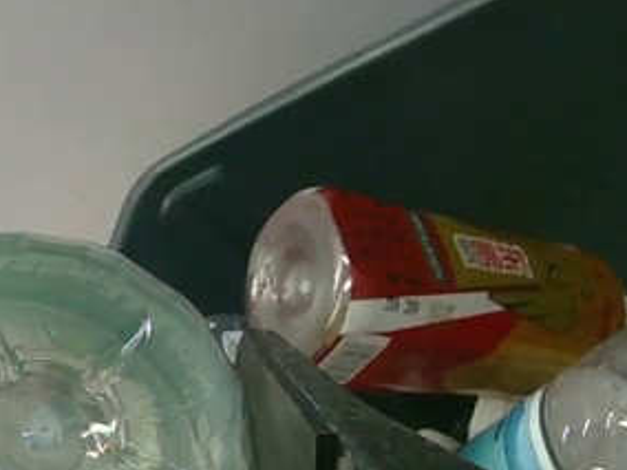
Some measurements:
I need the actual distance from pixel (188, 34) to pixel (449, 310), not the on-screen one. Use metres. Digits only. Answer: 0.20
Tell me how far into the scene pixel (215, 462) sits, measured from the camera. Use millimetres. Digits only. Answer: 126
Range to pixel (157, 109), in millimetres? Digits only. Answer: 514
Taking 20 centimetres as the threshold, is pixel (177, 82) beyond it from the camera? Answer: Yep.
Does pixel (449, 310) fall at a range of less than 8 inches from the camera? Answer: Nope.
